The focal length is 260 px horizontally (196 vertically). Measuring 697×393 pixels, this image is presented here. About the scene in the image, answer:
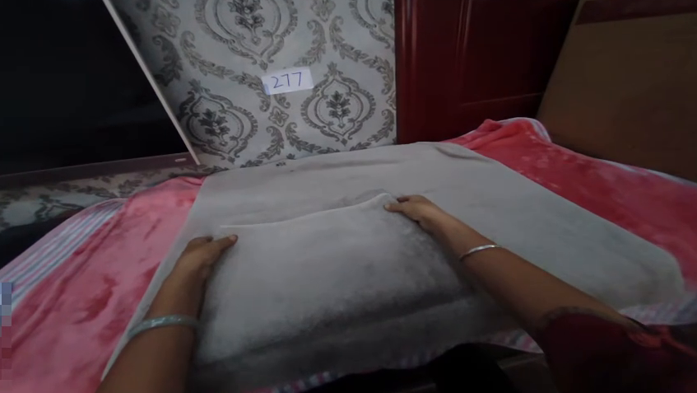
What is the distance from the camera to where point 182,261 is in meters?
0.386

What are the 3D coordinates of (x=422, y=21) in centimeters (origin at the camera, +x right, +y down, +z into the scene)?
(18.4, -55.6, 57.2)

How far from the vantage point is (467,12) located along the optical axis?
23.03 inches

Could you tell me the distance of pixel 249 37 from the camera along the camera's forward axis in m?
0.528

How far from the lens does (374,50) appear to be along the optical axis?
0.626 metres

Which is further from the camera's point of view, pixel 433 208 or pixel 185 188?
pixel 185 188

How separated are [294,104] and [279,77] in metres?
0.100

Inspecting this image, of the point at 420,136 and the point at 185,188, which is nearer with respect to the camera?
the point at 185,188

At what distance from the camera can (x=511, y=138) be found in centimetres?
82.4

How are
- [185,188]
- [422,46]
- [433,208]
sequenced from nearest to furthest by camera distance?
1. [433,208]
2. [422,46]
3. [185,188]

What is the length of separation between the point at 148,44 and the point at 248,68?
218mm

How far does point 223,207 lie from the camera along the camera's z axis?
23.70 inches

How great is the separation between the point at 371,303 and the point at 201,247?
26.9 centimetres

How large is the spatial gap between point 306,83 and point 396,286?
624 mm

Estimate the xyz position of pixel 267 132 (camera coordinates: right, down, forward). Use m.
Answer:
(-0.237, -0.241, 0.727)

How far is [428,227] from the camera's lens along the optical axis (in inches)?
17.82

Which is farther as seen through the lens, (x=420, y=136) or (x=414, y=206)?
(x=420, y=136)

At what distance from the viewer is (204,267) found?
0.405m

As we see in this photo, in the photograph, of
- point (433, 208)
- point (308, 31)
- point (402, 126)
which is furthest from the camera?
point (402, 126)

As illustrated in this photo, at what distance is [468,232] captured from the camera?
407 millimetres

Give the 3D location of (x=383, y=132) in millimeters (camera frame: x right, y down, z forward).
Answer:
(113, -269, 825)

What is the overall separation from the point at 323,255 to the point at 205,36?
657mm

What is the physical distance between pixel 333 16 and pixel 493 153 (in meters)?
0.632
